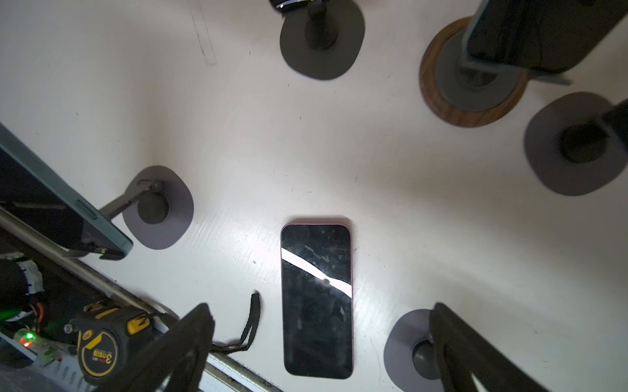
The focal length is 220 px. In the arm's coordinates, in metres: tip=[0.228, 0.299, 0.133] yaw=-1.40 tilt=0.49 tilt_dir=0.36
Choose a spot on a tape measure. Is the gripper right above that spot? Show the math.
Tape measure: pixel (114, 328)
Going straight down, the gripper lands at: (331, 250)
Offset right in the picture ~ -0.205 m
Offset up in the picture ~ -0.071 m
Picture right, in the arm's axes = (cos(yaw), sin(yaw)) = (cos(-1.40), sin(-1.40)) = (0.170, -0.985)
Picture up, in the arm's axes = (-sin(yaw), cos(yaw)) = (0.985, 0.170)
Move = offset right * picture right + offset up * picture up = -0.205 * (0.170, -0.985) + (-0.071) * (0.985, 0.170) = (-0.105, 0.190) m
Goal = tip + move = (0.228, 0.299) + (-0.105, 0.190) = (0.123, 0.489) m
Length of the move = sqrt((-0.105)**2 + 0.190**2) = 0.217 m
Lined up (within 0.02 m)? 0.217 >= 0.02, so no
